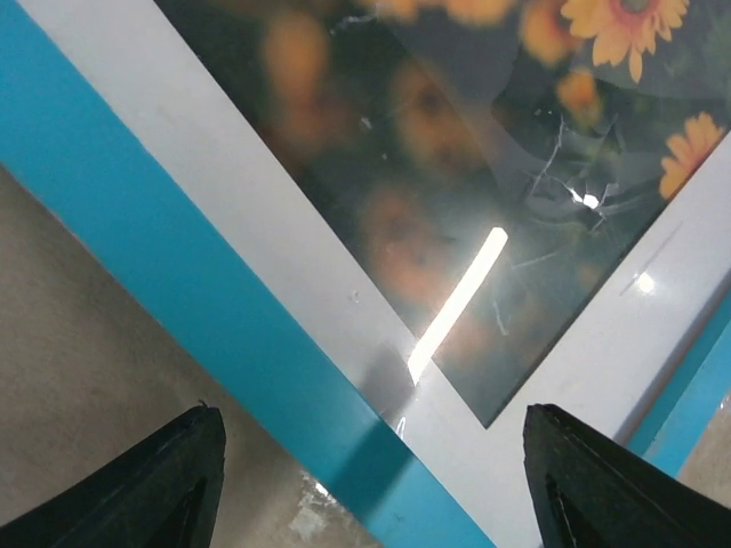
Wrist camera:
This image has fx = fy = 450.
Which object lies further away from the lens, point (422, 169) or point (70, 248)? Answer: Point (422, 169)
Hey, which is nearer the camera, point (69, 466) or point (376, 193)? Answer: Point (69, 466)
What's the distance between point (679, 219) and point (29, 333)? Roughly is fine. Answer: 9 inches
I'd like the distance from the camera to point (29, 333). Roughly is fine. Answer: 4 inches
